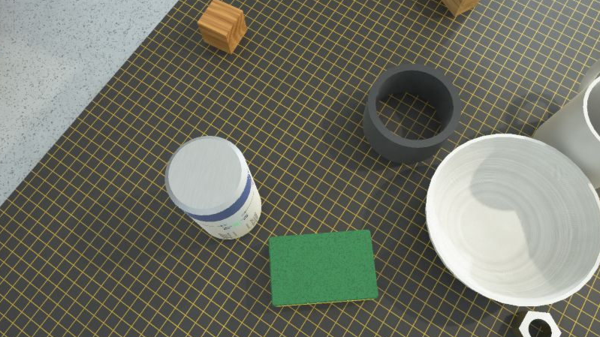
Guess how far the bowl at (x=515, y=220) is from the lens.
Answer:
Maybe 46.7 centimeters.
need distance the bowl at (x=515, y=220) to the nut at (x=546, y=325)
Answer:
approx 9.9 centimeters
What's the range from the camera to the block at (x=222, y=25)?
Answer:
Estimated at 50.6 centimeters.
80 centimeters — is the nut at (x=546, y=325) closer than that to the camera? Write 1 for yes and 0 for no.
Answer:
1
